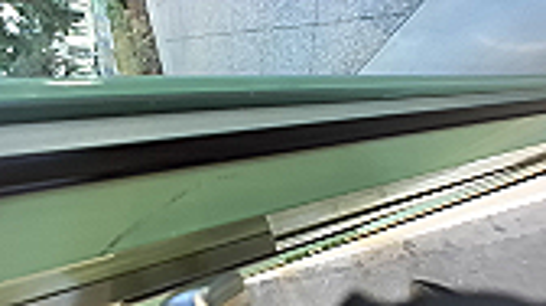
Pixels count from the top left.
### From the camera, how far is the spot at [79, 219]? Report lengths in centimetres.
It's 13.8 cm away.

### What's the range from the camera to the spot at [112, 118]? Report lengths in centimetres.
I'd say 14.8 cm.

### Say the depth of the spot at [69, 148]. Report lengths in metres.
I'd say 0.128 m.

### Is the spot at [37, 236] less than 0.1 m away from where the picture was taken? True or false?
False

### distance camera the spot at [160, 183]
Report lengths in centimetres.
Around 14.5 cm.

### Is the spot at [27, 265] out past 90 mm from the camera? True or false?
True

